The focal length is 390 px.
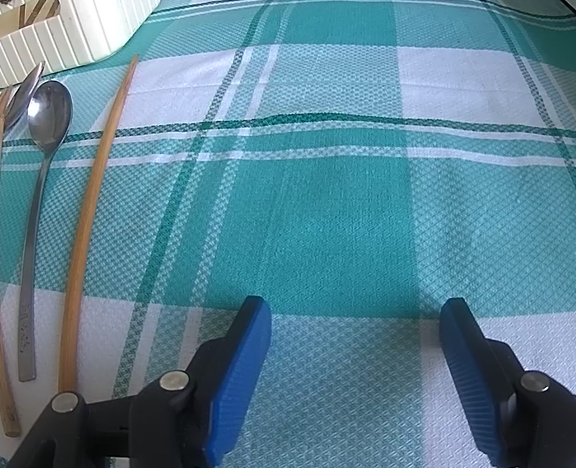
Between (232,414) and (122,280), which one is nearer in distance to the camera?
(232,414)

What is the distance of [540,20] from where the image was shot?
0.767ft

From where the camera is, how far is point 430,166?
0.507 feet

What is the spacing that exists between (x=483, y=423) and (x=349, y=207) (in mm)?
96

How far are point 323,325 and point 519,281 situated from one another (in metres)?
0.070

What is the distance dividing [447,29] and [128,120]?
214 millimetres

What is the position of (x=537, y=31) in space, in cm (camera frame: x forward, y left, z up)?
(22.2, -18.5, 15.4)

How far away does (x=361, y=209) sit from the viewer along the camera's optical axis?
0.483 feet

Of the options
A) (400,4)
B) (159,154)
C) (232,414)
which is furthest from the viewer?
(400,4)

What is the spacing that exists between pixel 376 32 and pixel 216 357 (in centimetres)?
22.5

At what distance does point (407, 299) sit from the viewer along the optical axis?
0.408ft

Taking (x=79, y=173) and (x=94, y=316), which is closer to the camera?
(x=94, y=316)

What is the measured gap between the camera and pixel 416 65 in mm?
201

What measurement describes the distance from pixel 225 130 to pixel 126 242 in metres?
0.073

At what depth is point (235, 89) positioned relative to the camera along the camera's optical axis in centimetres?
20.6

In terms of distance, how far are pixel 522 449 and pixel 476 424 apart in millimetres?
17

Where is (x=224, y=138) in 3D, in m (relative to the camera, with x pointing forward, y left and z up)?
(0.183, 0.031, 0.045)

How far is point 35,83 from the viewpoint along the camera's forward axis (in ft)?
0.730

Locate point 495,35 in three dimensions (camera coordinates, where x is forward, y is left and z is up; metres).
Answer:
(0.217, -0.140, 0.138)

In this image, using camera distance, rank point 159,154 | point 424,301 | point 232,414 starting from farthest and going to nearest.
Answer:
1. point 159,154
2. point 424,301
3. point 232,414

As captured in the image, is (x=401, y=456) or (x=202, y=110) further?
(x=202, y=110)

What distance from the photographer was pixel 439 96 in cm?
18.3

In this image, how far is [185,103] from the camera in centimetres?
20.4
